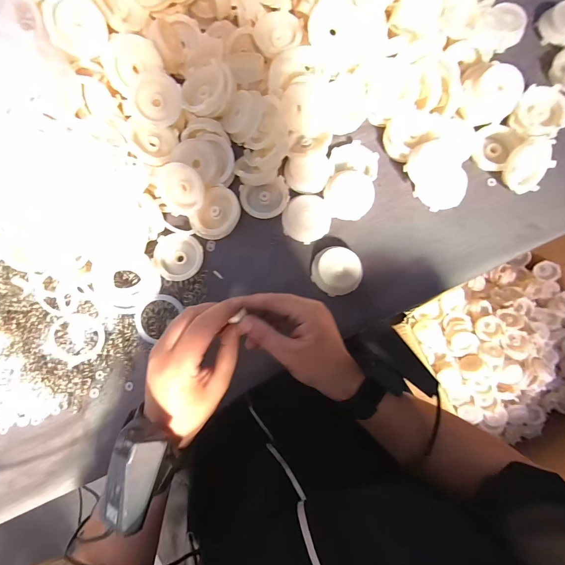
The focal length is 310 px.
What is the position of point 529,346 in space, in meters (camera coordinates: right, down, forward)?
(0.561, 0.148, 0.754)

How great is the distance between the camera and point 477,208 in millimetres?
378

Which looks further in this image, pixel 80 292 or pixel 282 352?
pixel 80 292

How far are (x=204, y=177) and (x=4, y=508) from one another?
419 millimetres

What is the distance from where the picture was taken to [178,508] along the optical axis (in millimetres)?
410

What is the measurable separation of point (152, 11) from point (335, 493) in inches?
22.26

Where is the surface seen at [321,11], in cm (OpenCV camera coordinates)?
(3.9, -28.0, 33.4)

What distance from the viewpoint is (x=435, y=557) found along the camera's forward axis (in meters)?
0.262

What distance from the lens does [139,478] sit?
198 millimetres

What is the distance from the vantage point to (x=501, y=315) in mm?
770

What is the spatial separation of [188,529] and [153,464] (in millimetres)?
284

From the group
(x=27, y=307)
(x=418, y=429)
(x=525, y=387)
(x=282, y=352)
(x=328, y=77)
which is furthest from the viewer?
(x=525, y=387)

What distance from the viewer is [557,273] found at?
0.852 meters

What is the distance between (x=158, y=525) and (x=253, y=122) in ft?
1.350

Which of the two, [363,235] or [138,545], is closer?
[138,545]

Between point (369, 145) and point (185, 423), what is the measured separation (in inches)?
14.39

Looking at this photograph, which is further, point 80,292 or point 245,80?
point 245,80

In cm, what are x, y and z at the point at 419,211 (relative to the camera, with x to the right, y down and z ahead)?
(15.6, -8.1, 37.4)

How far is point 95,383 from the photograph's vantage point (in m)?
0.332

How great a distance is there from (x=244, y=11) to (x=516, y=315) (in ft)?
2.597

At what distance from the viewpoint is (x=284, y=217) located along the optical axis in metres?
0.358

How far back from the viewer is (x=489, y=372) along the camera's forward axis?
2.404ft

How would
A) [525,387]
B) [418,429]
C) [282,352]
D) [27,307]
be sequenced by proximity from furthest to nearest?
[525,387], [27,307], [418,429], [282,352]
